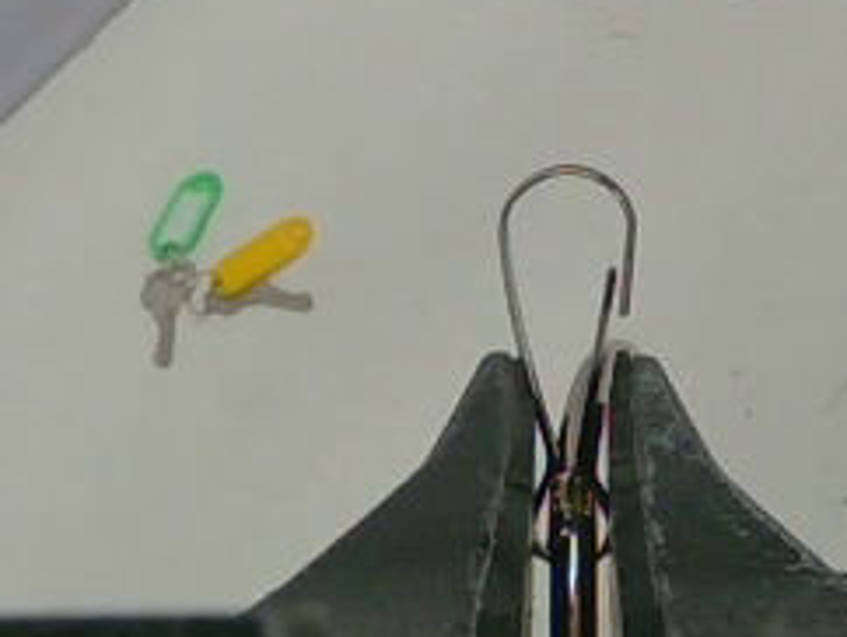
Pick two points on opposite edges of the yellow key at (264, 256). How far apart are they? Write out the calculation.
Real span ~ 5.0 cm
Edges: (210, 293), (312, 225)
Apparent span = sqrt((312 - 210)**2 + (293 - 225)**2) = 123 px
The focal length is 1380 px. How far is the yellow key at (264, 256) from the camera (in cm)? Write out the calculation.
Depth = focal length * real span / apparent span = 1380 * 5.0 / 123 = 56.1 cm
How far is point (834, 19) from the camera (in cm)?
56.1
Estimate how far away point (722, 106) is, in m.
0.55
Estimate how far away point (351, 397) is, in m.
0.52
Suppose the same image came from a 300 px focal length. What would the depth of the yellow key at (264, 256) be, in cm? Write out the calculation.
Depth = focal length * real span / apparent span = 300 * 5.0 / 123 = 12.2 cm
